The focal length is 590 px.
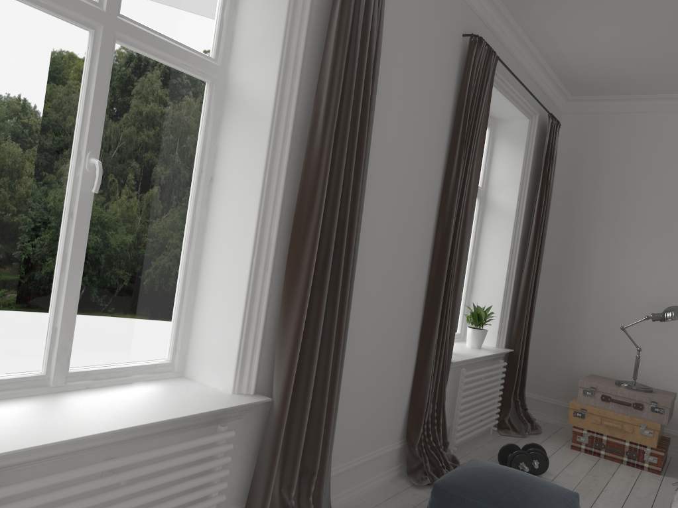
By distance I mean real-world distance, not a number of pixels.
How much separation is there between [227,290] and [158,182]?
1.64 ft

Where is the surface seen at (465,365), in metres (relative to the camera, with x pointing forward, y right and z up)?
(4.26, 0.91, -0.81)

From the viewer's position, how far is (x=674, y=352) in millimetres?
4943

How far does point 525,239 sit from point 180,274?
11.6ft

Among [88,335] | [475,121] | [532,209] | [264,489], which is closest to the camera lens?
[88,335]

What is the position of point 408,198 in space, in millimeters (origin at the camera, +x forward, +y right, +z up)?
(3256, 384, 307)

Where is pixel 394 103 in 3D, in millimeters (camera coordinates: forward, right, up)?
(3004, 283, 767)

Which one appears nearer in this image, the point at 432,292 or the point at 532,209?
the point at 432,292

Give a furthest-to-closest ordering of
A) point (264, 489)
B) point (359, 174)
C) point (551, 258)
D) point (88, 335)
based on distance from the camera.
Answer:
point (551, 258)
point (359, 174)
point (264, 489)
point (88, 335)

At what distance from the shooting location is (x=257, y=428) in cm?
242

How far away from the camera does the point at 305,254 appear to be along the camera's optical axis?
2.34m

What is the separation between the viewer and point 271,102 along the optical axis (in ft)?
7.60

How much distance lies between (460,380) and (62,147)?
3013 mm

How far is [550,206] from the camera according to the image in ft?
18.3

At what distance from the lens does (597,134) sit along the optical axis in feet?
17.8

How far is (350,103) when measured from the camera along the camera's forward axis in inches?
95.2

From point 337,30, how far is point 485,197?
3012 millimetres

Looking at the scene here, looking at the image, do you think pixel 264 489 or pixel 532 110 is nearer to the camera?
pixel 264 489

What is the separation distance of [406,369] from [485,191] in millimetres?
2192

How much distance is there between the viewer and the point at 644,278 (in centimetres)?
511

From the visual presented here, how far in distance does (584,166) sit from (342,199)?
12.3 ft

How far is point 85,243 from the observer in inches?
80.8

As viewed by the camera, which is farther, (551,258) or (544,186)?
(551,258)
